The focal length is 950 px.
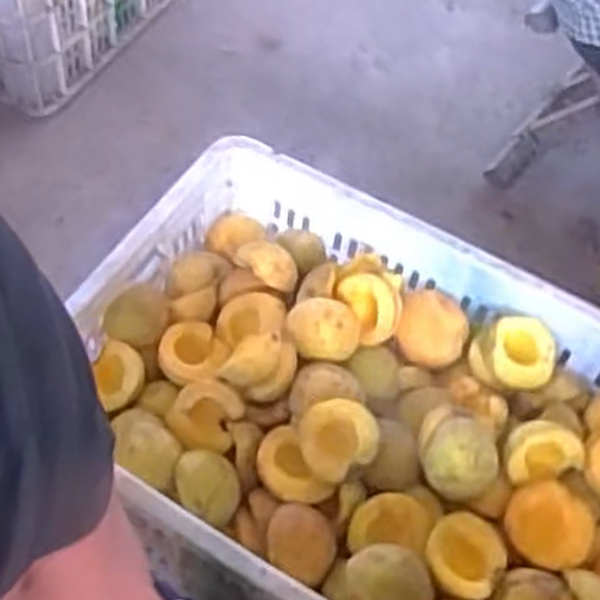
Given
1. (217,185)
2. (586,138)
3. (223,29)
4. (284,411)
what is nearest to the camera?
(284,411)

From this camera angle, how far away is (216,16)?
1427 millimetres

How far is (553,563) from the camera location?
77.5 cm

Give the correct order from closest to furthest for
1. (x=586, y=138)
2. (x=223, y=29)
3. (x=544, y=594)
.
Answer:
(x=544, y=594), (x=586, y=138), (x=223, y=29)

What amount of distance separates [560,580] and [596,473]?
10.3 cm

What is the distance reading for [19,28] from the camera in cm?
116.9

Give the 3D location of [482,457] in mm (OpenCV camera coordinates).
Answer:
(145, 125, 784)

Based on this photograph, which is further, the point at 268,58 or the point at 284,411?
the point at 268,58

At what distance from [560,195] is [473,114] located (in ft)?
0.56

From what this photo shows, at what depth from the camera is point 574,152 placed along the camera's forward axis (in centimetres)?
128.8

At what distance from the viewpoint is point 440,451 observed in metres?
0.79

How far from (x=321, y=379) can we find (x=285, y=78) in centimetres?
65.8

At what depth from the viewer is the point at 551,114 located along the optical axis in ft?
4.23

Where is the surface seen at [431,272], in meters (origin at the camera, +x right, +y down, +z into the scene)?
(0.125, -0.028, 0.912)

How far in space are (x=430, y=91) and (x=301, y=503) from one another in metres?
0.77

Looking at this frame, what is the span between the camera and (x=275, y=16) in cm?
143.6

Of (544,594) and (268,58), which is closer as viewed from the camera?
(544,594)

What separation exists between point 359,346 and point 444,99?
0.60 m

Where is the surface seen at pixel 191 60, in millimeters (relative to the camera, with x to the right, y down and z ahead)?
(-161, -356, 1371)

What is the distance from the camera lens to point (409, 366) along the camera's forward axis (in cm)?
88.4

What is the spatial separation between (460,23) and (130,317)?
846 mm

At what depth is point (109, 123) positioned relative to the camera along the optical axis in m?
1.29

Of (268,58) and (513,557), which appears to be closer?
(513,557)
